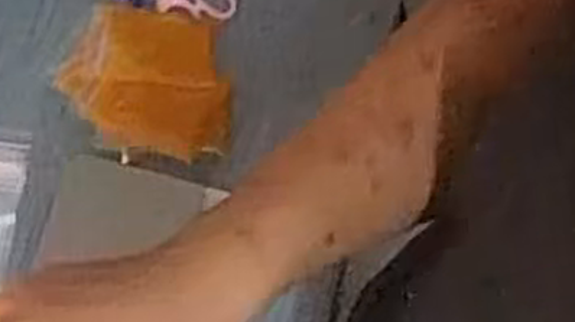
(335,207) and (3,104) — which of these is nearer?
(335,207)

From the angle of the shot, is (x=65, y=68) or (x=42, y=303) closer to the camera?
(x=42, y=303)

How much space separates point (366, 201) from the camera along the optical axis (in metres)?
0.467

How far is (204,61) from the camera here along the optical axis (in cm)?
83.2

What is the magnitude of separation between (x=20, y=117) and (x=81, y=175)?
0.233ft

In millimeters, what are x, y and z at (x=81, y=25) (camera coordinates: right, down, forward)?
(-158, -104, 842)

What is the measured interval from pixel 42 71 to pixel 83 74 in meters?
0.041

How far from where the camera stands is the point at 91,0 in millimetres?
855

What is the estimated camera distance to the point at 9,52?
83.4cm

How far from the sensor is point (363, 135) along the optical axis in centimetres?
47.7

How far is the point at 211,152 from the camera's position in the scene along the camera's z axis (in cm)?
81.2

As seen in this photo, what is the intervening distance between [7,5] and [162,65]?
5.44 inches

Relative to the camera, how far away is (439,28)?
19.72 inches

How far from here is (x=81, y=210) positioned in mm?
794

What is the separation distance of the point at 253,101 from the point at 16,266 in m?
0.214

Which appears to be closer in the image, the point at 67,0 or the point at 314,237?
the point at 314,237

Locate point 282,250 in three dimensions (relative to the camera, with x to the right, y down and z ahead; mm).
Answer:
(-2, 36, 460)

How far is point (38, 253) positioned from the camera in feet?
2.593

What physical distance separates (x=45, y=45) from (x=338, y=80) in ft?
0.744

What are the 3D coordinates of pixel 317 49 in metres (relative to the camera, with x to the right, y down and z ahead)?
(0.023, -0.086, 0.862)

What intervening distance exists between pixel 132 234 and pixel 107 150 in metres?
0.063
